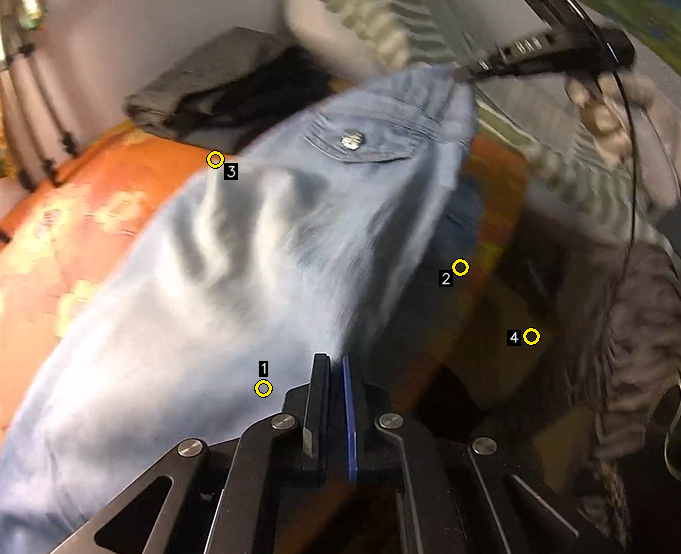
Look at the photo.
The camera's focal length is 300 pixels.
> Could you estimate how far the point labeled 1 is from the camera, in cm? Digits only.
13.9
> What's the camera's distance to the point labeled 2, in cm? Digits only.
25.4
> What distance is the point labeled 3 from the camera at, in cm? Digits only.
33.2
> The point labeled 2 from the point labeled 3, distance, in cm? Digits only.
31.0
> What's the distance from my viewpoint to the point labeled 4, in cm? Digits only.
61.6
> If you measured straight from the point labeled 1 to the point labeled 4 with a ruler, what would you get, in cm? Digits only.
70.5
